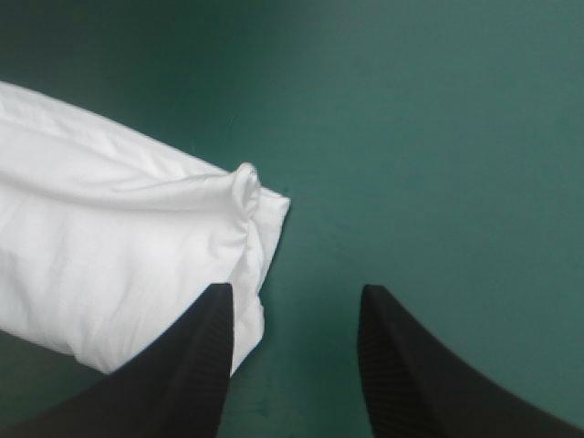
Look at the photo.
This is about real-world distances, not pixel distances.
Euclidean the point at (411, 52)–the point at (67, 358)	317mm
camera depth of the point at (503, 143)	308mm
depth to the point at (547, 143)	306mm
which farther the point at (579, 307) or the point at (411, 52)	the point at (411, 52)
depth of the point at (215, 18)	348mm
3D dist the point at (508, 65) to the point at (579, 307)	168mm
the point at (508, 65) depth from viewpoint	320mm
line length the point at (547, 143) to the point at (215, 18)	255mm
